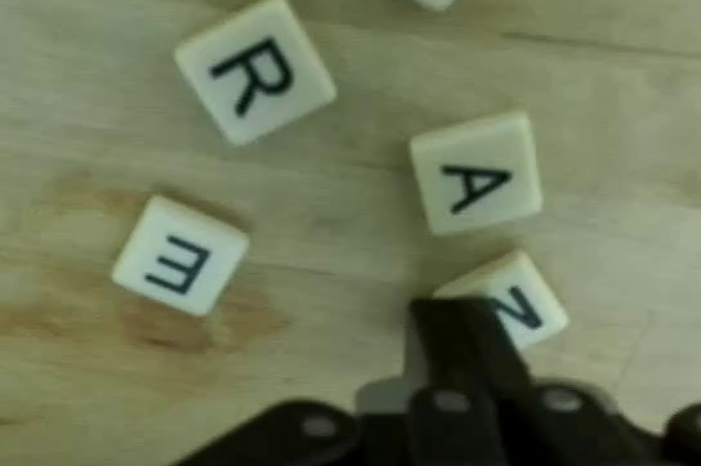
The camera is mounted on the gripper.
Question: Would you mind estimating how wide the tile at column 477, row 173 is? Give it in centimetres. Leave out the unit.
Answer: 1.9

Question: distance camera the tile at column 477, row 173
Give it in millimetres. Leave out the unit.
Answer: 153

